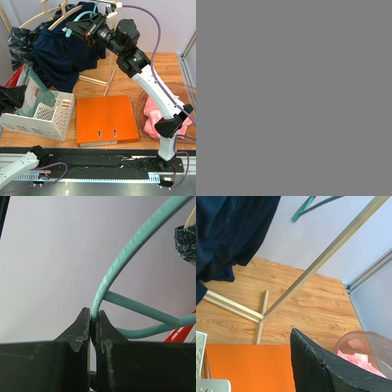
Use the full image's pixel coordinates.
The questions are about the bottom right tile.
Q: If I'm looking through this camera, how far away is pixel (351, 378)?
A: ~8.3cm
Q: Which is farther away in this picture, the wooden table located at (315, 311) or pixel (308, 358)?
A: the wooden table located at (315, 311)
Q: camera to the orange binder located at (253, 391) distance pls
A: ~58.1cm
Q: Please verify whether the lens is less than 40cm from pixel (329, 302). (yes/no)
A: no
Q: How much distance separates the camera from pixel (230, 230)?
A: ~57.5cm
